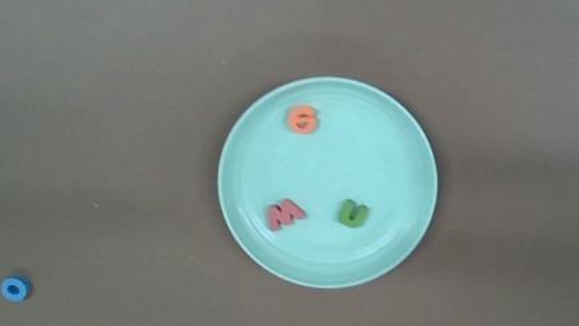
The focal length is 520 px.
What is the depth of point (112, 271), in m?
0.519
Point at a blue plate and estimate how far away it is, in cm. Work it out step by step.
Location: (364, 154)
Endpoints: (218, 182), (436, 182)
Apparent span = 436 - 218 = 218 px
Physical span ~ 19.7 cm
Depth = focal length * physical span / apparent span = 520 * 19.7 / 218 = 47.0 cm
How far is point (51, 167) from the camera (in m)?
0.491
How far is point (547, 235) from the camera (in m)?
0.514
